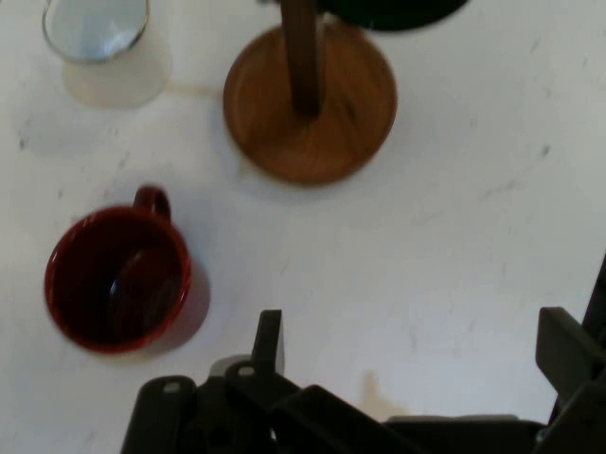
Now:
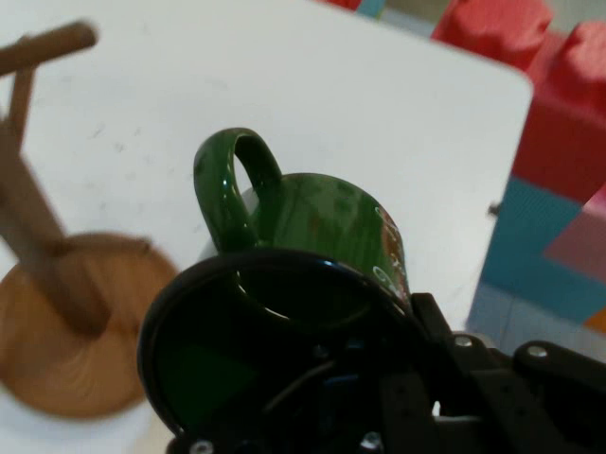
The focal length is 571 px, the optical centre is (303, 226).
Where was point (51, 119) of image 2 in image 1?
out of view
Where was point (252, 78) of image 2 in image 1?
out of view
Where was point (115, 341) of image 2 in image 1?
[332, 121]
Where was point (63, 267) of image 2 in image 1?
[317, 33]
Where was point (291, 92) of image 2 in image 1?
out of view
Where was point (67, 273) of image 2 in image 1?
[317, 41]
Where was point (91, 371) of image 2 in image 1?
[315, 145]
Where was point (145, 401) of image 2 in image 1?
[359, 171]
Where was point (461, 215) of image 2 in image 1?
out of view
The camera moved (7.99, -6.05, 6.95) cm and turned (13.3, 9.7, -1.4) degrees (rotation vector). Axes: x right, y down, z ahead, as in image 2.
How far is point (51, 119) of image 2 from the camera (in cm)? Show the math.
Match in image 1: out of view, so can't triangulate
Estimated depth ≈ 54.8 cm
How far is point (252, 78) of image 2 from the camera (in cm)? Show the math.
Match in image 1: out of view, so can't triangulate
Estimated depth ≈ 60.1 cm
